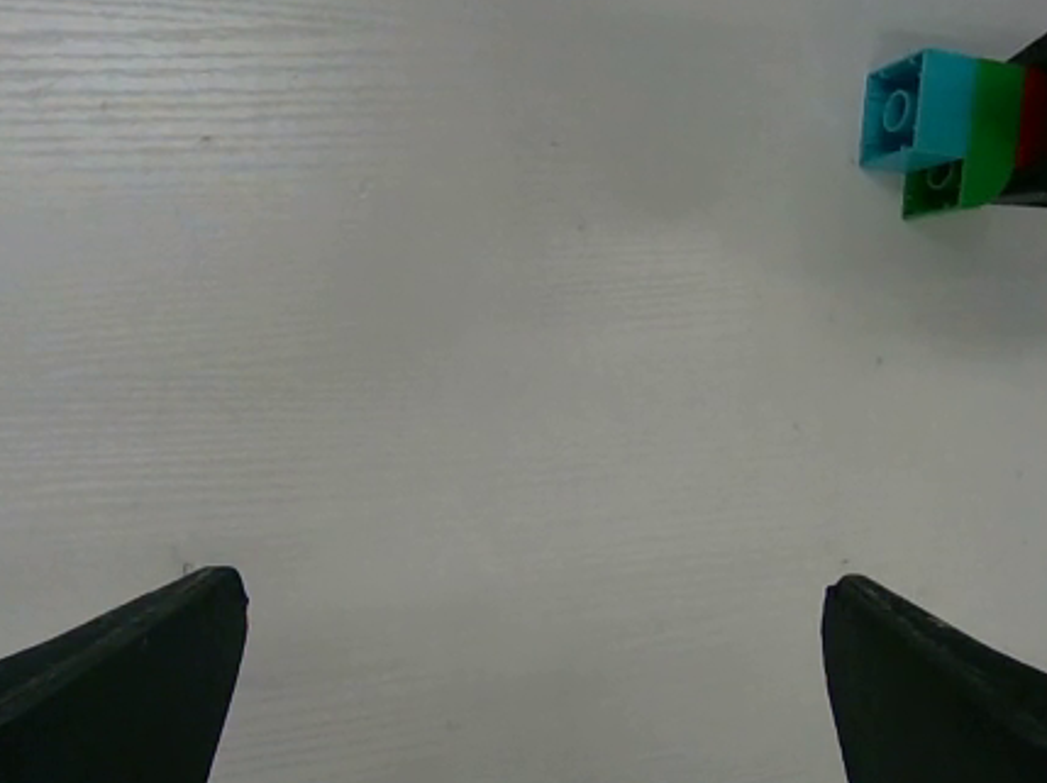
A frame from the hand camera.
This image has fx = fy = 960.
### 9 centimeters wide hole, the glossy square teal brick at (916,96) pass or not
Yes.

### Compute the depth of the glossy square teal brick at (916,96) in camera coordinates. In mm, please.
297

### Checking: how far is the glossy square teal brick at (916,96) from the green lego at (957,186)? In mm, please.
34

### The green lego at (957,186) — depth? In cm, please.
31.3

